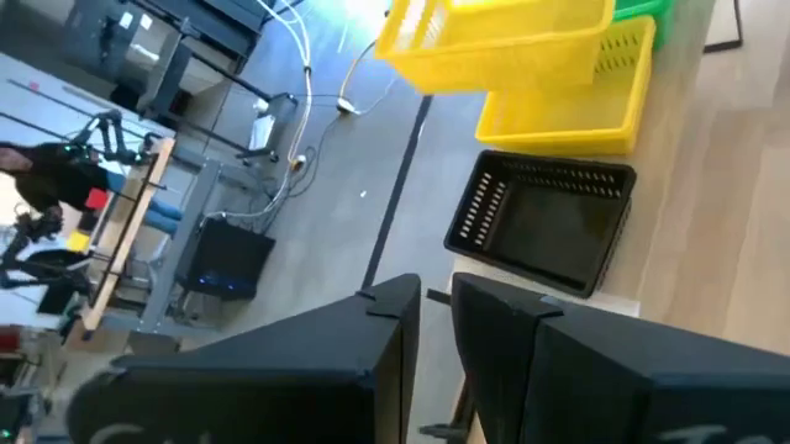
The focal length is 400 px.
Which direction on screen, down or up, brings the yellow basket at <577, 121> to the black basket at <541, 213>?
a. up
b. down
b
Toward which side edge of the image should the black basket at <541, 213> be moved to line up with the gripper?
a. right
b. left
b
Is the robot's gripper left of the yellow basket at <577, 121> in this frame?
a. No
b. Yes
b
